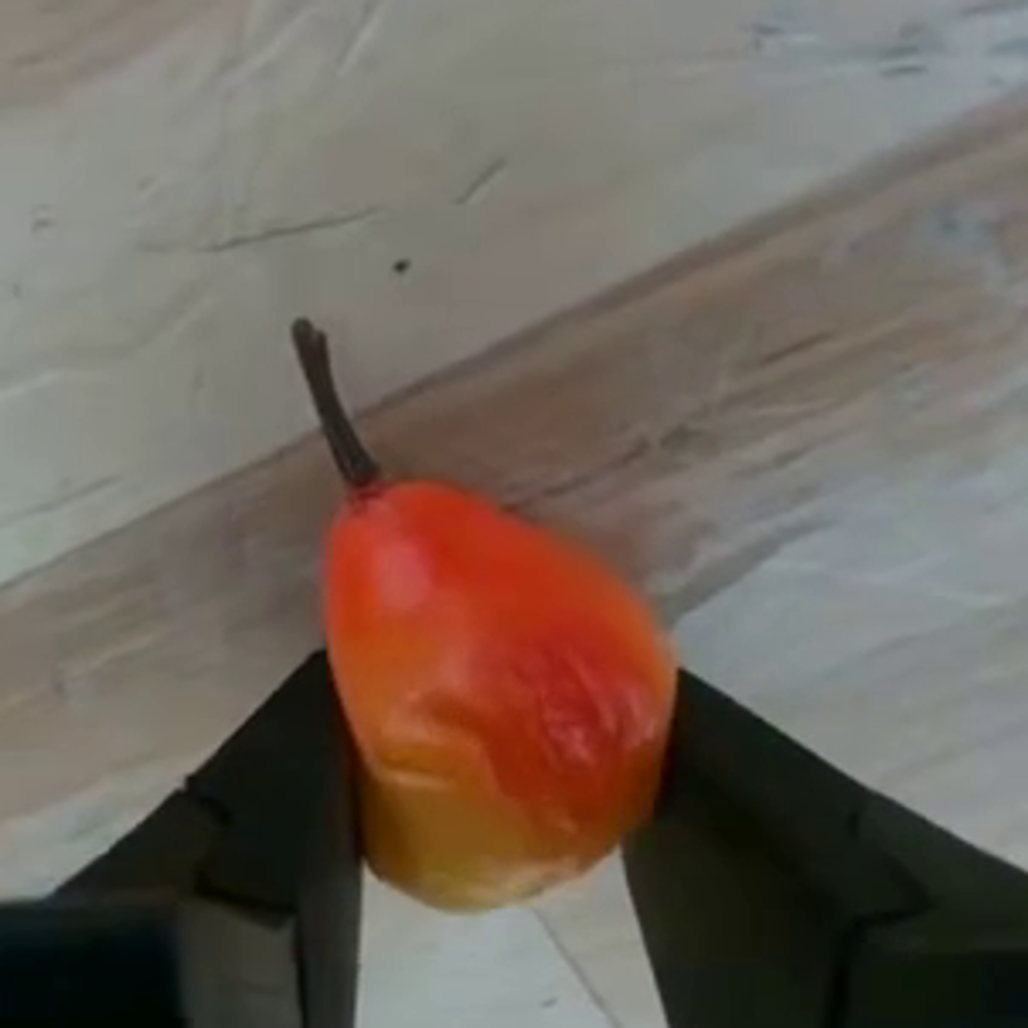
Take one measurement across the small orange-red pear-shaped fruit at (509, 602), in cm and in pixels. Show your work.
Real size ≈ 2.5 cm
Endpoints: (327, 622), (632, 589)
Size in the image = sqrt((632 - 327)^2 + (622 - 589)^2) = 307 px
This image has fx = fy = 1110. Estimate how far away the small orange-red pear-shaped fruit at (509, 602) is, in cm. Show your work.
Depth = focal length * real size / size in the image = 1110 * 2.5 / 307 = 9.0 cm
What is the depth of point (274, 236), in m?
0.09
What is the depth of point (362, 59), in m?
0.08
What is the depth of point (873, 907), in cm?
6.0
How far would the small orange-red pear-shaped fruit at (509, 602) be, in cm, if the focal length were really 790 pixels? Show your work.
Depth = focal length * real size / size in the image = 790 * 2.5 / 307 = 6.4 cm
